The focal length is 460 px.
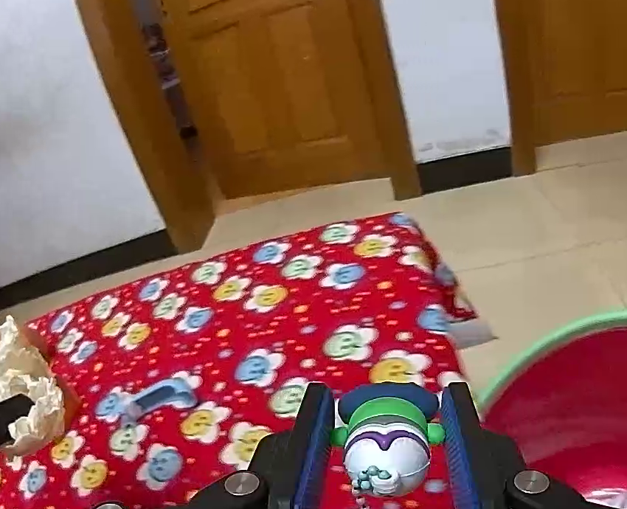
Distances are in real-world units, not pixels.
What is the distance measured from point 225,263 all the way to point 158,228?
1.373 meters

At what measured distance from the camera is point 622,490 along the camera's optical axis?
1.130 ft

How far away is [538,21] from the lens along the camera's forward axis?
54.91 inches

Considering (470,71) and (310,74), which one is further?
(310,74)

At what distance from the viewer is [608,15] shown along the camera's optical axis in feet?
4.391

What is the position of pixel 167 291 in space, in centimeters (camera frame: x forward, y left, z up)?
(48.0, 16.0, -3.9)

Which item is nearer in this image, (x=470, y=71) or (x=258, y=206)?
(x=470, y=71)

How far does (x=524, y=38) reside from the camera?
1.260 meters

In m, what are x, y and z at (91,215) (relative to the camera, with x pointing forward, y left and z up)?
(1.722, 0.924, 0.166)

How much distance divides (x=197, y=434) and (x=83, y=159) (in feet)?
5.222

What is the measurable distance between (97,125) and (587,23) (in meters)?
1.884

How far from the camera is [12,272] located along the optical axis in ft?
6.279

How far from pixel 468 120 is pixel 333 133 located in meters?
0.531

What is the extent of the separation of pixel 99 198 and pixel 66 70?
1.723 ft

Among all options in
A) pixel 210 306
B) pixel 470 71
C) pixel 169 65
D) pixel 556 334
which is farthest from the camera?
pixel 169 65

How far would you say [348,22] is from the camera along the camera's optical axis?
145.1 centimetres

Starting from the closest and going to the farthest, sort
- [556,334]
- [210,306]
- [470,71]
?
[556,334], [210,306], [470,71]

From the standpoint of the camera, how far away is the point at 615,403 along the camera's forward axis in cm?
31.3

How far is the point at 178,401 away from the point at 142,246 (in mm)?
1582

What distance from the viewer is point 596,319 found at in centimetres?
28.5

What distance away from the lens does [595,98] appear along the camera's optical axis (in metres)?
1.543

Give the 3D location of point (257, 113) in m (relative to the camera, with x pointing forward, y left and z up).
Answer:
(1.783, 0.237, 0.565)

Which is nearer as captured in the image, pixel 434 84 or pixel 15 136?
pixel 434 84
